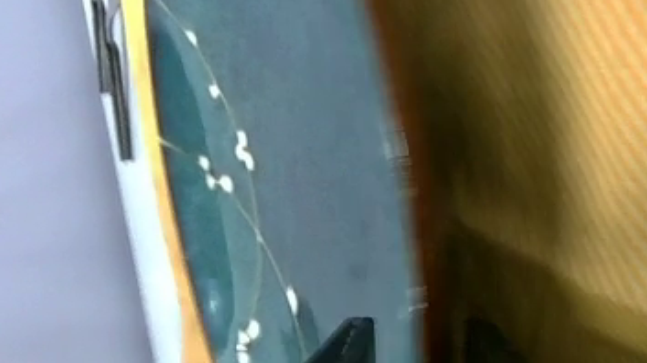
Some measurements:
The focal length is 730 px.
1. To grab the dark teal plate at (283, 143), do I steer left or right?
Left
2. By how much should the gripper move forward to bring its tips level with the dark teal plate at (283, 143) in centimeters? Roughly is fine.
8 centimetres
